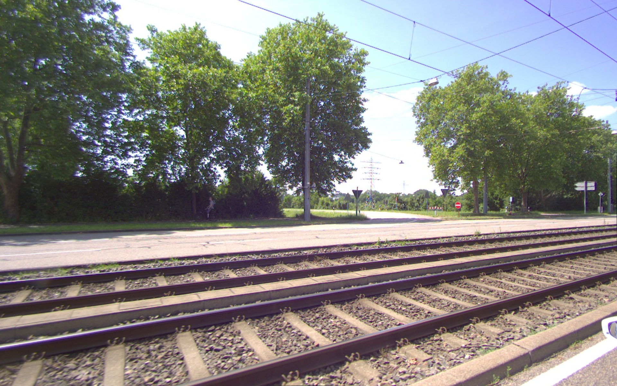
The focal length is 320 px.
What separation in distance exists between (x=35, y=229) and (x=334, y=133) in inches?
859

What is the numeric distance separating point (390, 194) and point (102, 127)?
60278mm

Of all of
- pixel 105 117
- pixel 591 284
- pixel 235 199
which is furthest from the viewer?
pixel 235 199

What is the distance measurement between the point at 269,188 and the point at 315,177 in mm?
4897

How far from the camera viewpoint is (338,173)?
36.7m

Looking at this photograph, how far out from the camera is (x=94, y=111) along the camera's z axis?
1973cm

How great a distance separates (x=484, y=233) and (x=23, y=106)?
1101 inches

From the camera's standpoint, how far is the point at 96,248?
918cm

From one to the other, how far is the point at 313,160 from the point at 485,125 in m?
19.9

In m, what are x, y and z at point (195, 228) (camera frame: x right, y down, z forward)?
(-6.11, 1.69, 16.84)

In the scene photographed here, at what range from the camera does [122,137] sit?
78.6 feet

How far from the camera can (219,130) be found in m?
24.1

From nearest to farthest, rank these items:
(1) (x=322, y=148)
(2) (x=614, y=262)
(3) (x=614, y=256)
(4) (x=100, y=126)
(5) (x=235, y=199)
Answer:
(2) (x=614, y=262), (3) (x=614, y=256), (4) (x=100, y=126), (5) (x=235, y=199), (1) (x=322, y=148)

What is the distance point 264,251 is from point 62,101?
622 inches

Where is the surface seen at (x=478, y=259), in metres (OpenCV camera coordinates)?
(4.21, 1.54, 7.96)

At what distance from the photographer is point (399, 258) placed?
7815mm

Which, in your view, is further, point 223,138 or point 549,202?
point 549,202

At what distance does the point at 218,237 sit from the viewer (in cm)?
1223

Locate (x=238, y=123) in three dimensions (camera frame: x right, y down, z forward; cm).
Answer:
(-603, -580, 2652)

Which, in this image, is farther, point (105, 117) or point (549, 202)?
point (549, 202)

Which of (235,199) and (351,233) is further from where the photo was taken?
(235,199)

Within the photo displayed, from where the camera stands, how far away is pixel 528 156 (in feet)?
136

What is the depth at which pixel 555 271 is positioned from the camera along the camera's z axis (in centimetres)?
708
